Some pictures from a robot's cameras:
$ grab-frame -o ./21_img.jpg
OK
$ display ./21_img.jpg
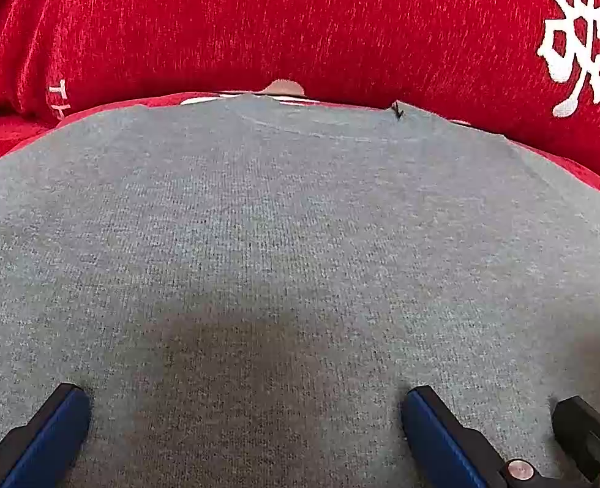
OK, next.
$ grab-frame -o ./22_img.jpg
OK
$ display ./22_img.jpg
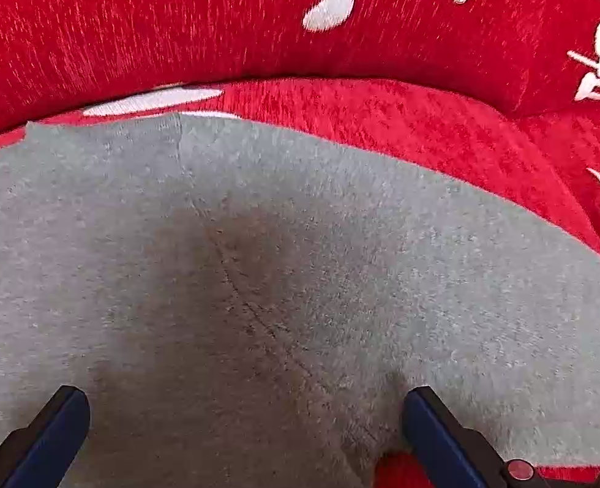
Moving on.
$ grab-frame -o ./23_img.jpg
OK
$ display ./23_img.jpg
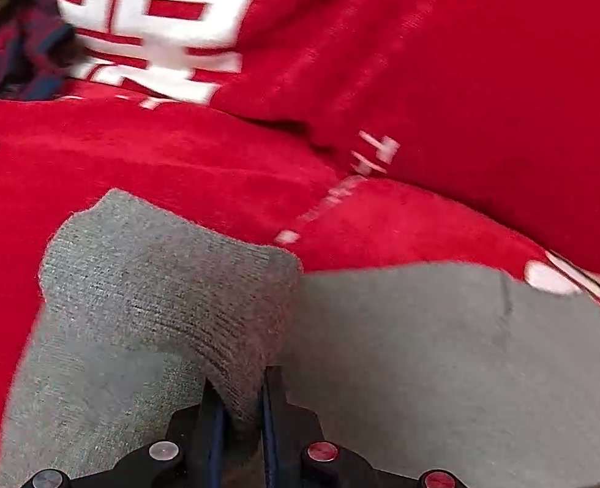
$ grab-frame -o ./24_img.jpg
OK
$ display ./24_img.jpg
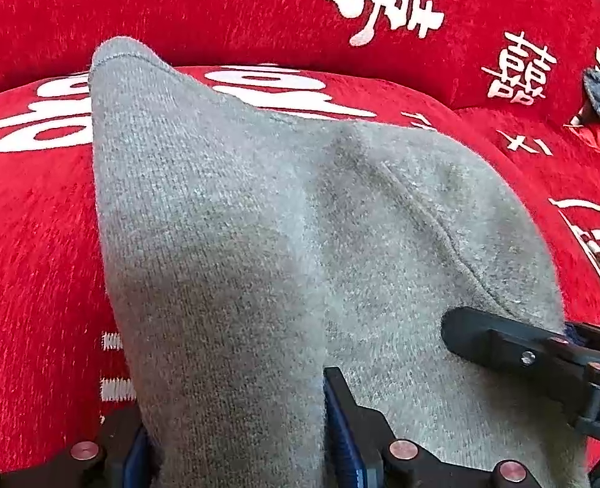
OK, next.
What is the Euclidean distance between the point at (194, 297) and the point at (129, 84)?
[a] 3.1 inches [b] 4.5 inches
b
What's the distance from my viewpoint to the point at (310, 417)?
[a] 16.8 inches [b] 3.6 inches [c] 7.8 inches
b
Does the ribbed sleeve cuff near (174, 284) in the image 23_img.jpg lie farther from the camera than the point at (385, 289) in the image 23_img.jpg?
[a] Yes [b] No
b
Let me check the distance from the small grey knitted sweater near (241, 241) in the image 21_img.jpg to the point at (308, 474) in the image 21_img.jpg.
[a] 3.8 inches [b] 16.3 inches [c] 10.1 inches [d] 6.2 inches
a
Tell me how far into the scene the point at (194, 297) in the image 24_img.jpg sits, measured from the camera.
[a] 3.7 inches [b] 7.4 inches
a
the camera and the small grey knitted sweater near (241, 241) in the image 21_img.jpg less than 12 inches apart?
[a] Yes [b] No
a
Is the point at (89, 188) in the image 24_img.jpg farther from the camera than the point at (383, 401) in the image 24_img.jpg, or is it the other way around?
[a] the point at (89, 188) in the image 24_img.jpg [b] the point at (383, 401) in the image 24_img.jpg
a
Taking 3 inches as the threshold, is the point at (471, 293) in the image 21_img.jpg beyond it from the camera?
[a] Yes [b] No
a
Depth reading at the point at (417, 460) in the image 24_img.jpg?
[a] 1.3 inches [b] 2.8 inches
b
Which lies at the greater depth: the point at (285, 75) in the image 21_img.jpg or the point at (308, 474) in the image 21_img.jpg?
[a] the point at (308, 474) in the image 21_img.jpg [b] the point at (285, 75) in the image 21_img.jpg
b
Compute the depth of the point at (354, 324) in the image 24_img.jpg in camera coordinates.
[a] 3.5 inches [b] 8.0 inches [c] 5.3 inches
c
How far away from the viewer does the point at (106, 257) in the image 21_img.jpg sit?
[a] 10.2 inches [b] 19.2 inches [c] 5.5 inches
c
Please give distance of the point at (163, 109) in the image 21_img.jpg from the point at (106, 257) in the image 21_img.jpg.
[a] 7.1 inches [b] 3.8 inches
a
